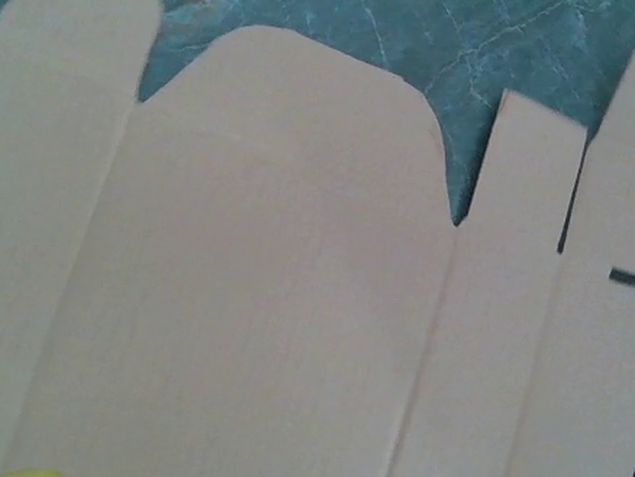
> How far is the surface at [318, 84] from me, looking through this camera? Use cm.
17.4 centimetres
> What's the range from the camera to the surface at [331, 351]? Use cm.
16.8 centimetres
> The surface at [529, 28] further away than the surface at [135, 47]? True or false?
true
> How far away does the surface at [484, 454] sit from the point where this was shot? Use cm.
17.9 centimetres
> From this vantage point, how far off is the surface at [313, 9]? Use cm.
17.6 centimetres
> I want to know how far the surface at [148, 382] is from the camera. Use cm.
15.4 centimetres
